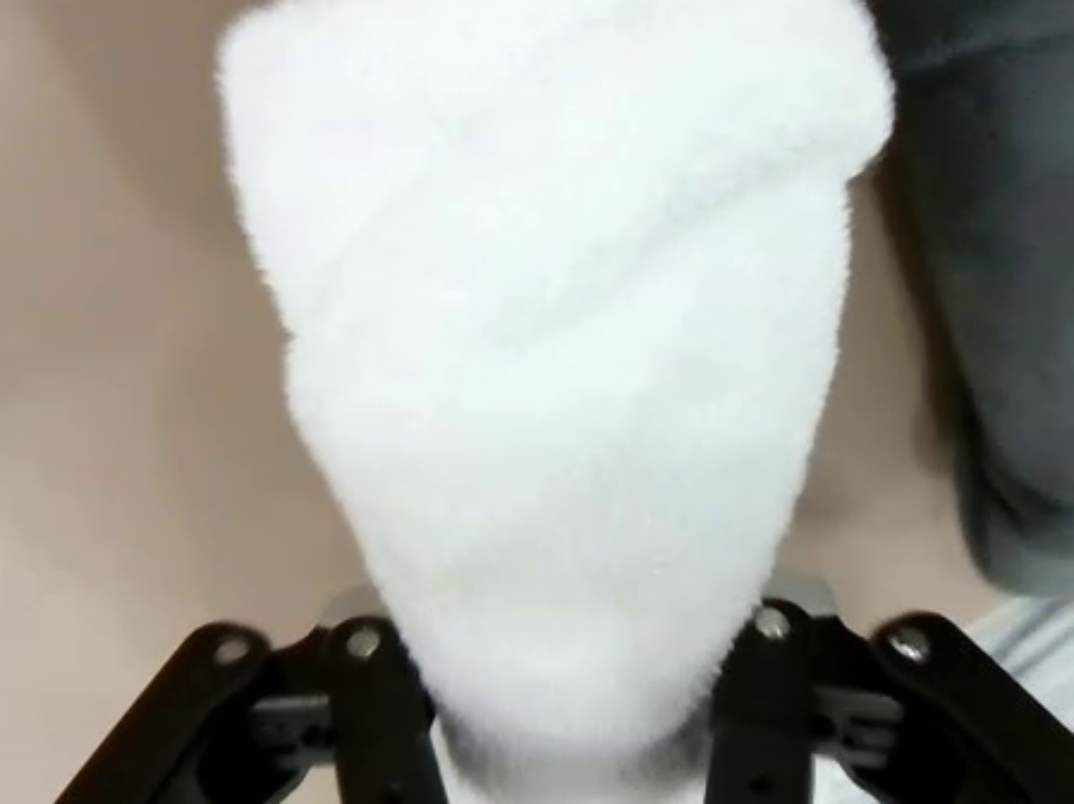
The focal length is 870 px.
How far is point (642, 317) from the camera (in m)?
0.081
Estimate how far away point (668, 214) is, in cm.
7.7
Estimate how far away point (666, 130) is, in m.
0.075
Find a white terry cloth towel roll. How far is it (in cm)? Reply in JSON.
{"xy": [553, 123], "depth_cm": 7.4}
